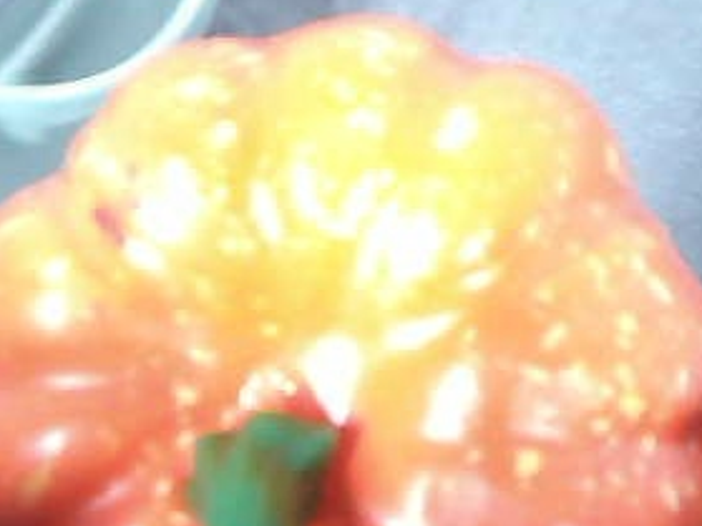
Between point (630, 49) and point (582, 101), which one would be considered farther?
point (630, 49)

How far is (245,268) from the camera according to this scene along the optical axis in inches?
4.04

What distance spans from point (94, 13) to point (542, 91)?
0.602ft

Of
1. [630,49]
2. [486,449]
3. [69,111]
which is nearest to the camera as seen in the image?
[486,449]

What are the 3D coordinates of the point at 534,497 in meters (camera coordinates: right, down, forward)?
(0.015, 0.019, 0.095)

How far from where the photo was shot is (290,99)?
10.7 cm

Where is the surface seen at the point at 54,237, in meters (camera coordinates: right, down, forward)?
(-0.028, -0.002, 0.108)

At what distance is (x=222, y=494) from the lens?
89 millimetres

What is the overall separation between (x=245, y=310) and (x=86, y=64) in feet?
0.600

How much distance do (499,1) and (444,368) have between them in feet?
1.029

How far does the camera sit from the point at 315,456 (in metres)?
0.095

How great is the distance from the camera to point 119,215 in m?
0.106

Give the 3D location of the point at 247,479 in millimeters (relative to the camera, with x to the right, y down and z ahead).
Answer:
(-8, 17, 89)

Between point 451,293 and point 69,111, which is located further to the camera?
point 69,111

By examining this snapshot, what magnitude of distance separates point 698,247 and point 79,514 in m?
0.281

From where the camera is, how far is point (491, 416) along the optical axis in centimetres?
9.6

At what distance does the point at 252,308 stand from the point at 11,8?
173 millimetres

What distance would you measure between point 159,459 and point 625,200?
0.166 feet

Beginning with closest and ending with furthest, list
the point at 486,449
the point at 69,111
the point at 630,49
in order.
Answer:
the point at 486,449 < the point at 69,111 < the point at 630,49

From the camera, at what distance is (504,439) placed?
0.313ft

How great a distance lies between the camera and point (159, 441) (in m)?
0.105

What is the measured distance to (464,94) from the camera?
0.109 m

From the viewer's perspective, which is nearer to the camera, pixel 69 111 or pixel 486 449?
pixel 486 449
